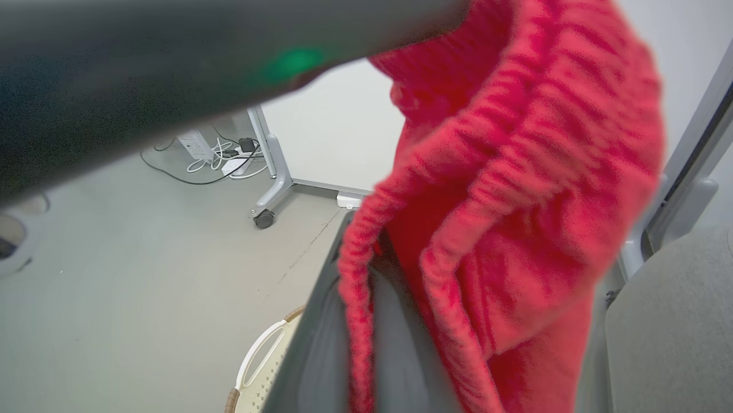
the surface at [256, 398] depth from viewpoint (centimeters): 41.1
the surface at [87, 264] behind the surface at [181, 362] (depth) (centimeters): 28.6
distance from the surface at [255, 313] to the surface at [181, 362] (centimeters): 17.5
estimated depth of the surface at [268, 288] (centimeters): 71.0
more distant of the surface at [255, 238] / the surface at [255, 313]: surface at [255, 238]
measured depth of the surface at [285, 285] (centimeters): 70.9
point-to-point distance the surface at [255, 238]–the surface at [268, 288] (centimeters): 20.6
